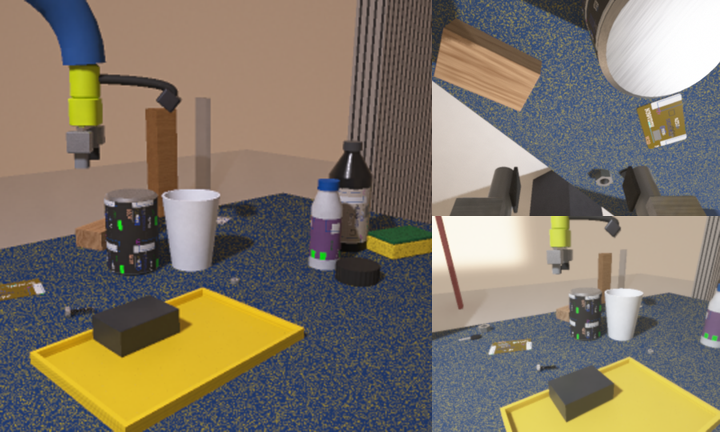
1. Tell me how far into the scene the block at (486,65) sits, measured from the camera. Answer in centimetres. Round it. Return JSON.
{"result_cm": 20}
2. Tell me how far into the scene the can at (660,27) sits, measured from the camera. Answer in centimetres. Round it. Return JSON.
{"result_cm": 12}
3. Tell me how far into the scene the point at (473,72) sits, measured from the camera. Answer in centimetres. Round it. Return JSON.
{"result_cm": 21}
